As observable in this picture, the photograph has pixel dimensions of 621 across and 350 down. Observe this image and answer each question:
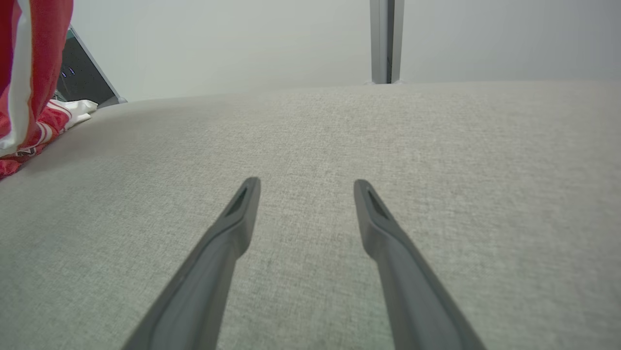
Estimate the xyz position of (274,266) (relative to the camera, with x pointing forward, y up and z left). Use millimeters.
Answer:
(127, -51, 19)

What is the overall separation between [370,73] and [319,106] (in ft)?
1.210

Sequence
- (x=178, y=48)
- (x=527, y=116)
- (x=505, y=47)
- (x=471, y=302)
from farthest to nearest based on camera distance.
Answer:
(x=178, y=48) > (x=505, y=47) > (x=527, y=116) > (x=471, y=302)

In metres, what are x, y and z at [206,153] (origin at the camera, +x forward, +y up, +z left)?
(0.228, 0.017, 0.098)

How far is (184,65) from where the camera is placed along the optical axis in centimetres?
71.1

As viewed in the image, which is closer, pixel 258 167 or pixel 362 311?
pixel 362 311

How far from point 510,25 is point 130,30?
95.1cm

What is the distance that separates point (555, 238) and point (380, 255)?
102 millimetres

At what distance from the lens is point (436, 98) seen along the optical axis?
0.240 metres

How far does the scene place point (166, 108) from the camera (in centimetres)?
38.2

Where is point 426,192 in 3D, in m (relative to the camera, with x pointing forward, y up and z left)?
(0.146, -0.013, -0.072)

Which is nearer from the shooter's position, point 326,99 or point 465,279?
point 465,279

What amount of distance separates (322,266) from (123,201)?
180 mm

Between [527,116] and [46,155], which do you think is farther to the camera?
[46,155]

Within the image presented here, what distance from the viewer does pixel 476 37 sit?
1.503 ft

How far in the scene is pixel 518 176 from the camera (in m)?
0.143

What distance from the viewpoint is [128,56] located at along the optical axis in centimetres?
74.6

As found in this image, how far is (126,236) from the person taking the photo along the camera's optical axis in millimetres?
164

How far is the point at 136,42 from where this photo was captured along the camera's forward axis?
700 millimetres

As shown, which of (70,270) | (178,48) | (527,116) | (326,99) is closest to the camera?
(70,270)

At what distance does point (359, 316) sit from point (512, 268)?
0.241 feet

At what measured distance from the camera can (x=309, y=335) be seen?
0.330ft

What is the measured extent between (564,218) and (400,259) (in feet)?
0.378
